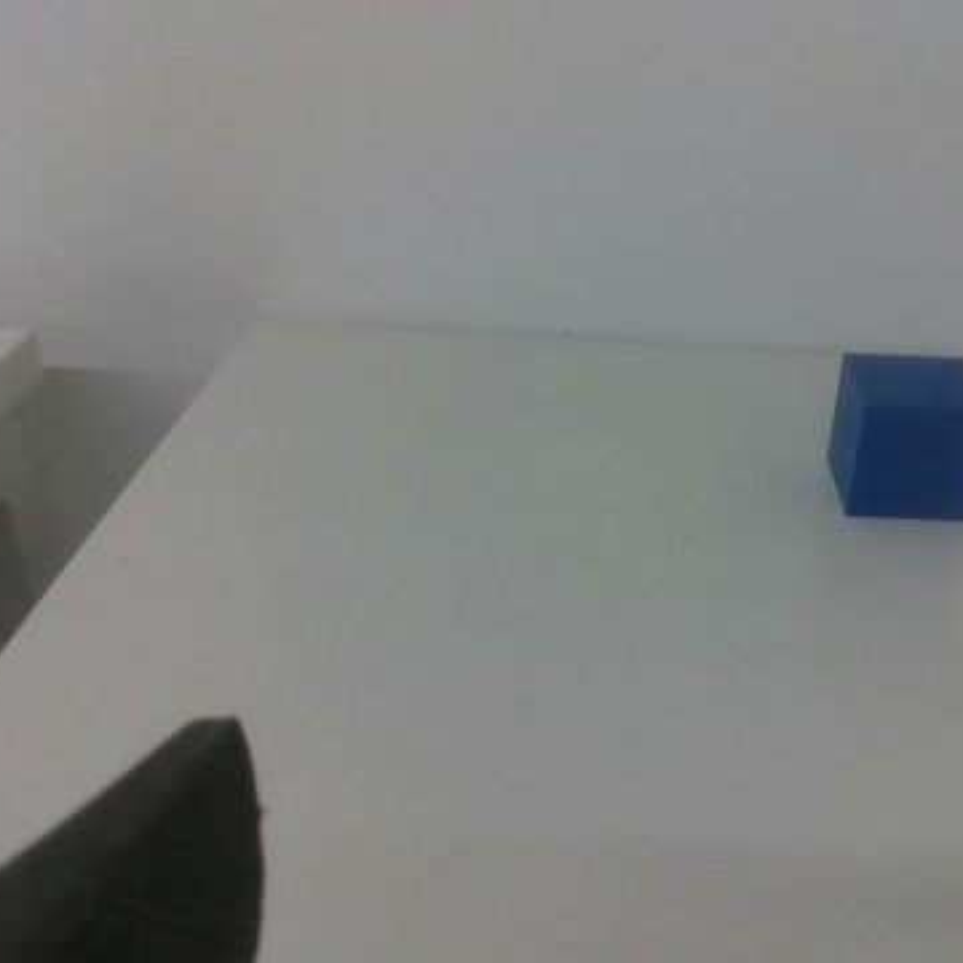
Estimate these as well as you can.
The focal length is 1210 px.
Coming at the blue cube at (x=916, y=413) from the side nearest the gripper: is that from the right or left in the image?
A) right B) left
B) left

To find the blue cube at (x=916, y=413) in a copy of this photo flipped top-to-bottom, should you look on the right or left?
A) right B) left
A) right

